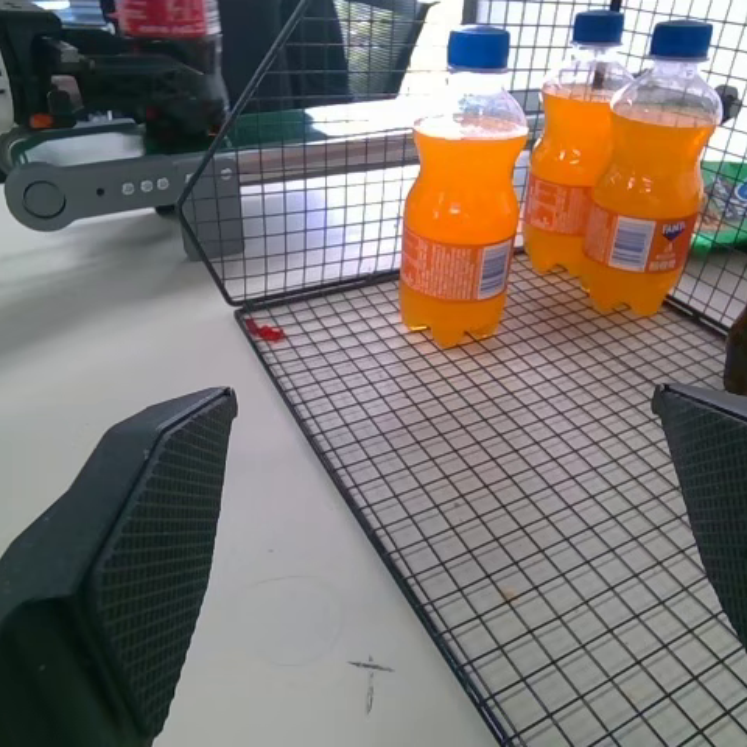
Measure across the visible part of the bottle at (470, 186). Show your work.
Real size ≈ 5.2 cm
Edge pixels: (416, 180), (513, 192)
Apparent size = √((513 - 416)² + (192 - 180)²) = 98 px
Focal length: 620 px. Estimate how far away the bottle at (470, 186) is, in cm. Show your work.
Depth = focal length · real size / apparent size = 620 · 5.2 / 98 = 32.9 cm
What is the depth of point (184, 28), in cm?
39.0
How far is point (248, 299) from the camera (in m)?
0.414
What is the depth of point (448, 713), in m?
0.201
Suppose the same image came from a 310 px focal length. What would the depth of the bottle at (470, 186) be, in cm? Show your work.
Depth = focal length · real size / apparent size = 310 · 5.2 / 98 = 16.4 cm
